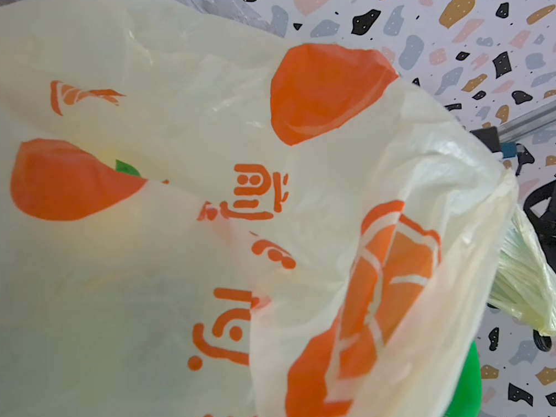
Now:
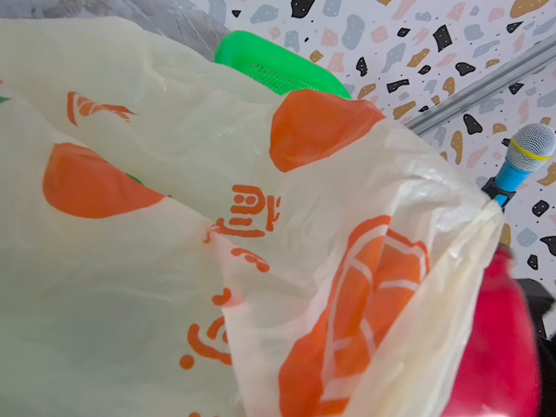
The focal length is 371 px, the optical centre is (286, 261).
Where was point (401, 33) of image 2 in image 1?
[460, 57]
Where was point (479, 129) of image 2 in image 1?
[530, 160]
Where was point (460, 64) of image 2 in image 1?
[517, 92]
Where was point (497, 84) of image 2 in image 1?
[554, 115]
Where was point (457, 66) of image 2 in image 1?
[514, 94]
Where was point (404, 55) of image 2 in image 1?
[460, 79]
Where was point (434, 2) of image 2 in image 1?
[497, 28]
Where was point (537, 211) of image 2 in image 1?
out of view
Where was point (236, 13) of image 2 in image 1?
[297, 26]
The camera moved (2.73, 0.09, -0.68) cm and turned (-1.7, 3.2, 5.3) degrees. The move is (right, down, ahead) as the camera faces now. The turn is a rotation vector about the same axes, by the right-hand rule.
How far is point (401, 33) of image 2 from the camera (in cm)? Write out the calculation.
Match in image 1: (460, 57)
Lens distortion: small, but non-square pixels can throw off triangulation
Depth ≈ 59.9 cm
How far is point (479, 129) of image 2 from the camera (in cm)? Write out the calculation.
Match in image 1: (530, 160)
Lens distortion: small, but non-square pixels can throw off triangulation
Depth ≈ 76.5 cm
